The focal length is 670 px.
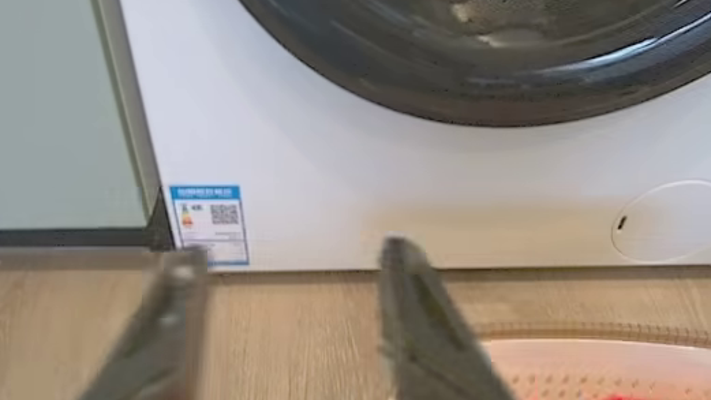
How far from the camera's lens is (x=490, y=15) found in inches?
19.60

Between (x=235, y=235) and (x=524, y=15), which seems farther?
(x=235, y=235)

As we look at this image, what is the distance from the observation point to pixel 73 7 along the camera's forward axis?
0.502 m

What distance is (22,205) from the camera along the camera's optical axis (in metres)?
0.644

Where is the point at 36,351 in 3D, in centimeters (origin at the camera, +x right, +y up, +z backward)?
(-32.2, -15.3, -65.9)

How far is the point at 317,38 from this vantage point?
1.599ft

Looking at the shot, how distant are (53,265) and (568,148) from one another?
565mm

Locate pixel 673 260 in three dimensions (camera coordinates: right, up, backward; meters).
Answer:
(0.325, -0.061, -0.707)

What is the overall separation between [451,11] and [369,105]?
106 mm

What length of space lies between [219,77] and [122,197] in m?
0.183

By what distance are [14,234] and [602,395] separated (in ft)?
1.902

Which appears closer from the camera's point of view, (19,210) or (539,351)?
(539,351)

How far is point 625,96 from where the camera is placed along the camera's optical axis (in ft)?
1.698

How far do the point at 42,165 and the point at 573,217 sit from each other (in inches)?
19.91

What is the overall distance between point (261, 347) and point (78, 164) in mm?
249

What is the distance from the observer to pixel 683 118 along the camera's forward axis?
579 mm

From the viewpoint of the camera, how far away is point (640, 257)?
2.303ft

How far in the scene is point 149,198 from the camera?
0.643 meters

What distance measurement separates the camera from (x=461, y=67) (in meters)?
0.507

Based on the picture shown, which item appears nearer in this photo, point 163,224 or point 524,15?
point 524,15

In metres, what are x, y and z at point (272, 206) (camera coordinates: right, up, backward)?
(-0.080, -0.006, -0.639)
